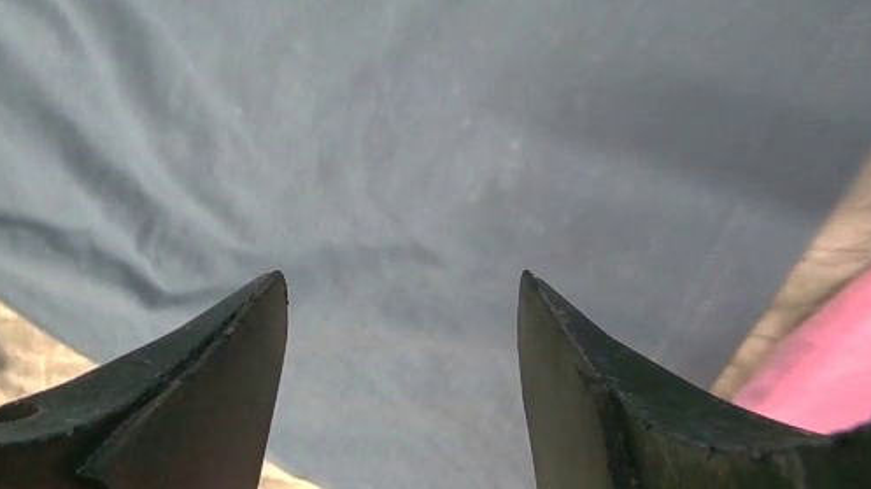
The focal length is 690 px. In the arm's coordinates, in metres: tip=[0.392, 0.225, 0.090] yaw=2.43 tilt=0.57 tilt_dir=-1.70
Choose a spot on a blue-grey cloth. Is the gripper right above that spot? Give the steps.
Blue-grey cloth: at (396, 46)
Spot straight below the gripper: (487, 175)
Offset right in the image ≈ -0.028 m
Offset up in the image ≈ 0.038 m
Image right, in the arm's axes = (cos(yaw), sin(yaw)) = (cos(2.43), sin(2.43)) = (-0.757, 0.653)
Image up, in the arm's axes = (-sin(yaw), cos(yaw)) = (-0.653, -0.757)
Move = offset right * image right + offset up * image up = -0.028 * (-0.757, 0.653) + 0.038 * (-0.653, -0.757) = (-0.004, -0.047) m
Goal = tip + move = (0.392, 0.225) + (-0.004, -0.047) = (0.388, 0.178) m
Distance to move = sqrt((-0.004)^2 + (-0.047)^2) = 0.047 m
Lined up (within 0.02 m)? 0.047 >= 0.02, so no
